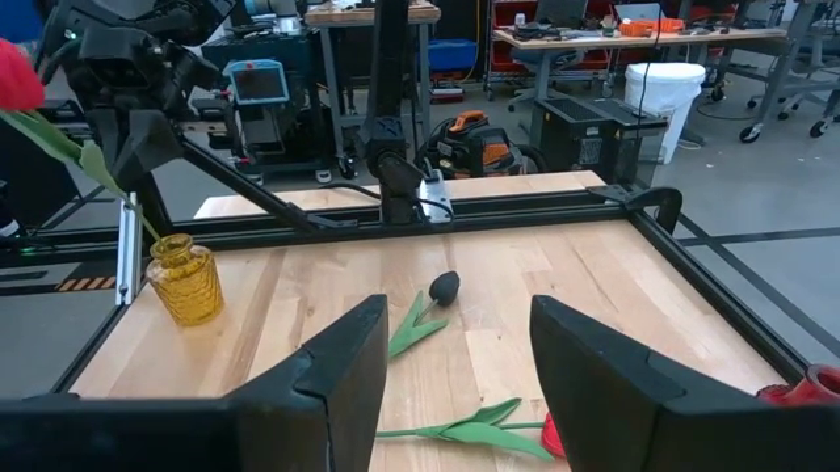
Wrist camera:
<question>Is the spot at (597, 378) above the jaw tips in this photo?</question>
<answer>no</answer>
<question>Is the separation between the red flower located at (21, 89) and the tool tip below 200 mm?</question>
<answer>no</answer>
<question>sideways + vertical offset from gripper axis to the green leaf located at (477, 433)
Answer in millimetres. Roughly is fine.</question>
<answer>36 mm to the right / 232 mm down</answer>
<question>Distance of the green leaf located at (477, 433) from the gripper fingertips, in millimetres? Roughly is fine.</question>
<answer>about 301 mm</answer>
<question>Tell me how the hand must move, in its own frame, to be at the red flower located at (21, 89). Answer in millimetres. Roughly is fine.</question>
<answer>295 mm to the left / 49 mm up / 220 mm forward</answer>
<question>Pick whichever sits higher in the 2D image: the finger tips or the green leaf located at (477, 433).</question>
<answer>the finger tips</answer>
